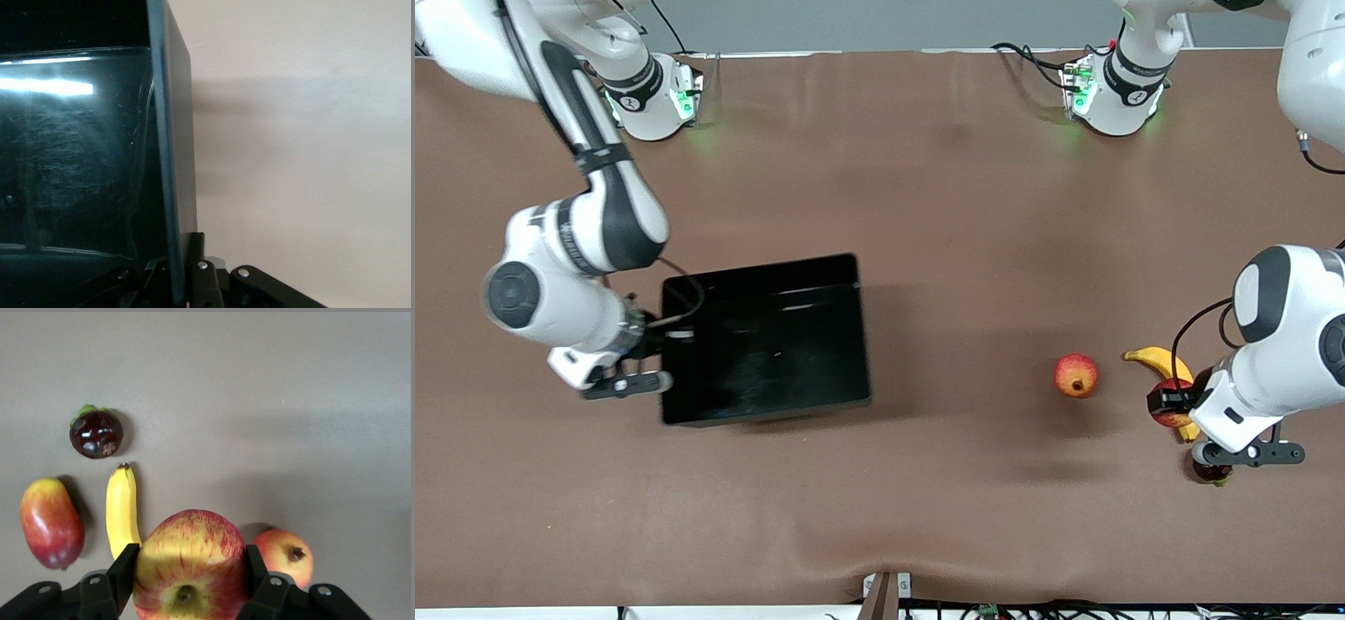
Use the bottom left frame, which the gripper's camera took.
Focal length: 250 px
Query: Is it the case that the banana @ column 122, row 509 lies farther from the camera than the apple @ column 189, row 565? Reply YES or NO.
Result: YES
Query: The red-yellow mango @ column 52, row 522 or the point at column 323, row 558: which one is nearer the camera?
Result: The red-yellow mango @ column 52, row 522 sits closer.
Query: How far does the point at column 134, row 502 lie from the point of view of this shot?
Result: The point at column 134, row 502 sits about 0.33 m away.
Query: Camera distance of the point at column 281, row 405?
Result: I'd estimate 0.32 m.
